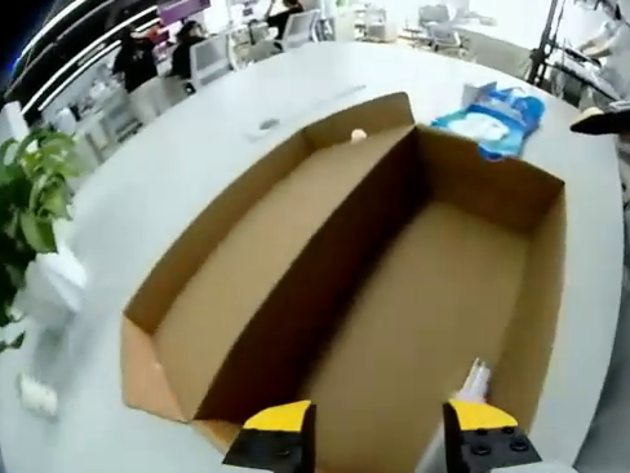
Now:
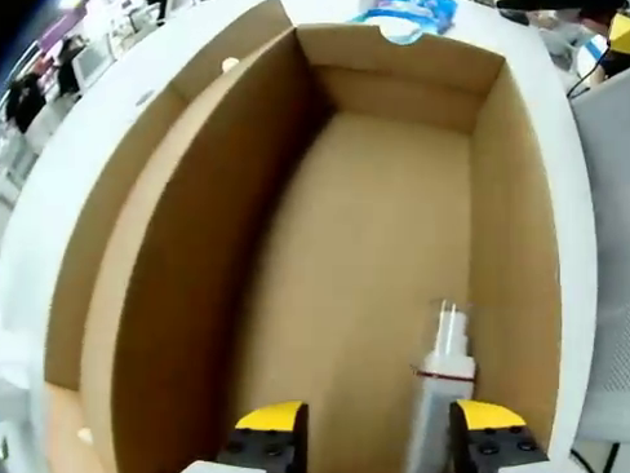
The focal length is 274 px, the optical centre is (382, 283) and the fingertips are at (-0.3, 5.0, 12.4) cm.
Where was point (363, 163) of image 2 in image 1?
[447, 246]
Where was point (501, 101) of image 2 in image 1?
[554, 217]
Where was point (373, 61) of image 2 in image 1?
[468, 167]
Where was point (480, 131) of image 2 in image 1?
[537, 237]
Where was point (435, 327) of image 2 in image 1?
[466, 375]
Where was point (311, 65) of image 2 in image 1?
[422, 158]
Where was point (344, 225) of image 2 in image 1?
[423, 290]
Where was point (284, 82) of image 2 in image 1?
[401, 168]
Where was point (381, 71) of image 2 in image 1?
[472, 175]
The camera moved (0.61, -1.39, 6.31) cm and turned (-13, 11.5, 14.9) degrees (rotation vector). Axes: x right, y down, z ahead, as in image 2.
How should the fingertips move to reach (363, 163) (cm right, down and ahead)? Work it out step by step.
Same point in image 1: (447, 246)
Lens distortion: too large to triangulate
Depth ≈ 18.9 cm
Right of the camera ≈ -1.4 cm
Down from the camera ≈ -8.9 cm
Offset = (right, down, depth) − fingertips = (-1.4, -8.9, 18.9) − (-0.3, 5.0, 12.4) = (-1.1, -13.9, 6.5) cm
Would closing now pinch that exact spot? no
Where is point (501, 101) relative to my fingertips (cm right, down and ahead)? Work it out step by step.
Same point in image 1: (554, 217)
Lens distortion: too large to triangulate
Depth ≈ 14.0 cm
Right of the camera ≈ 7.9 cm
Down from the camera ≈ -12.2 cm
Offset = (right, down, depth) − fingertips = (7.9, -12.2, 14.0) − (-0.3, 5.0, 12.4) = (8.2, -17.2, 1.6) cm
Would closing now pinch that exact spot? no
